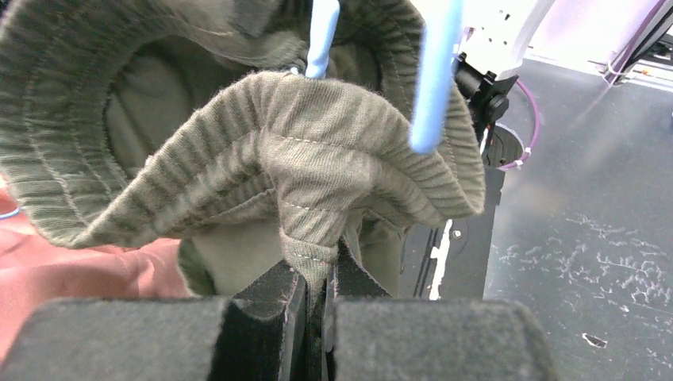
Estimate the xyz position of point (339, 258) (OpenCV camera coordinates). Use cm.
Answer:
(0.0, 2.0, 10.6)

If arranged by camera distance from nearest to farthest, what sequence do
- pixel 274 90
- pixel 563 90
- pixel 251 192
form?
pixel 274 90 → pixel 251 192 → pixel 563 90

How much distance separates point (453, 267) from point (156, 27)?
16.41 inches

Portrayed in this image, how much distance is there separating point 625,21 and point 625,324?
532 millimetres

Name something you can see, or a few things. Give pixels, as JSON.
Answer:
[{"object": "thin blue wire hanger", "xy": [436, 71]}]

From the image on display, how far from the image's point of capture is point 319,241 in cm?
9.9

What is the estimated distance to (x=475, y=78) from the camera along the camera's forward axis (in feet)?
1.43

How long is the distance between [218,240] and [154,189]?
37 millimetres

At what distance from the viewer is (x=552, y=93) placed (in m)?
0.63

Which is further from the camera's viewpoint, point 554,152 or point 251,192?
point 554,152

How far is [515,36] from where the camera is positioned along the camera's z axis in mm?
384

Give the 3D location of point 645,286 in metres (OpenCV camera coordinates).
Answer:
(0.399, 0.120, 0.442)

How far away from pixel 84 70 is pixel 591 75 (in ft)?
2.67

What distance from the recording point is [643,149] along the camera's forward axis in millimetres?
566

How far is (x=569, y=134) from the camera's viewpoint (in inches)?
22.80

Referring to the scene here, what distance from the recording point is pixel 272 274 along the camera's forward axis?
9.4 centimetres

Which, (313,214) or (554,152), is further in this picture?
(554,152)

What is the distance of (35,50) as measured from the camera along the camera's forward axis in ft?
0.43
